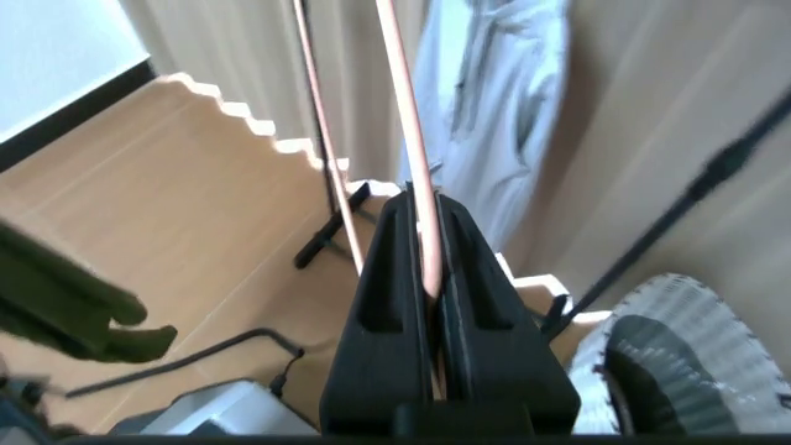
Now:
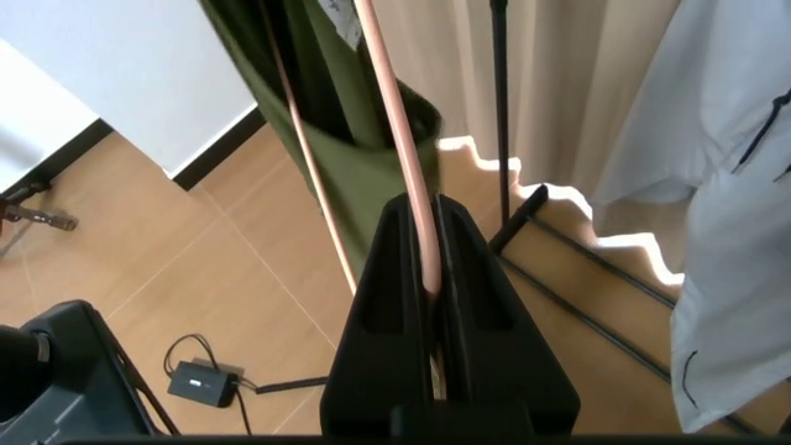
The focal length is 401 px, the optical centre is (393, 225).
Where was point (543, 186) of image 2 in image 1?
[366, 182]
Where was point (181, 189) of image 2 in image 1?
out of view
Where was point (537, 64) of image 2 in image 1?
[347, 72]
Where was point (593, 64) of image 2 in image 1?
[388, 75]
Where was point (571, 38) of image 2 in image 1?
[369, 51]
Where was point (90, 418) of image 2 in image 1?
out of view
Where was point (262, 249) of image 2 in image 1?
[80, 247]
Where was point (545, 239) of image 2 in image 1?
[368, 226]
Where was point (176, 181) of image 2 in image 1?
out of view
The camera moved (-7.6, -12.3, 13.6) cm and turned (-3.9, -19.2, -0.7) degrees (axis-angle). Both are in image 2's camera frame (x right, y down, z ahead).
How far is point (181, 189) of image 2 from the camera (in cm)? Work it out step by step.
In image 1: out of view, so can't triangulate
Estimated depth ≈ 173.7 cm
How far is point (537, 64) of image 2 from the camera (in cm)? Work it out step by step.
In image 1: (347, 72)
Lens distortion: small
Corrected for the turn = (347, 72) rotated by (3.9, 19.2, 0.7) degrees = (486, 37)
Parallax in x = 486 − 537 = -51 px
Pixels from centre = 486 − 393 = 93 px
Depth = (focal length × move right − pixels from centre × move ahead) / parallax = (401 × (-7.6) − 93 × 13.6) / (-51) = (-3047.6 − 1264.8) / (-51) = -4312.4 / (-51) = 84.6 cm
